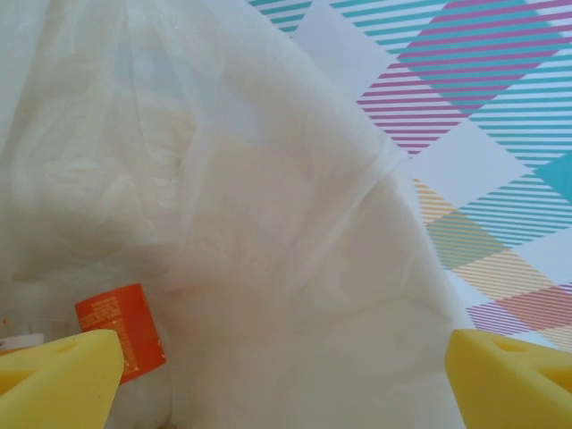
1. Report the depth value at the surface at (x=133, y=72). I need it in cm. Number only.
17
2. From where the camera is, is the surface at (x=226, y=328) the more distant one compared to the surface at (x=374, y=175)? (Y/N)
Y
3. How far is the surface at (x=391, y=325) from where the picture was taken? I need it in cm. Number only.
16
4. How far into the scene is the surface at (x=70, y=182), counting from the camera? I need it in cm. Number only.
23
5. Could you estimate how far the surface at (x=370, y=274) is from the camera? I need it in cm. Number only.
17
